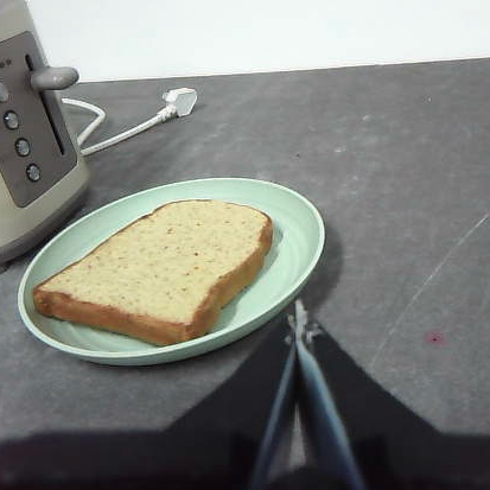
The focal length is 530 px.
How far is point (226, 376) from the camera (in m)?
0.290
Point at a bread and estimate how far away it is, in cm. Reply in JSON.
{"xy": [156, 284], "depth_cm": 32.6}
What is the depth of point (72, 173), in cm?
44.9
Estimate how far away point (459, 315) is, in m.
0.306
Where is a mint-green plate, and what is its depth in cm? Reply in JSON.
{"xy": [293, 256], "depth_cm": 36.5}
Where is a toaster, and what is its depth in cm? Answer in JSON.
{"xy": [0, 173], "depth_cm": 37.3}
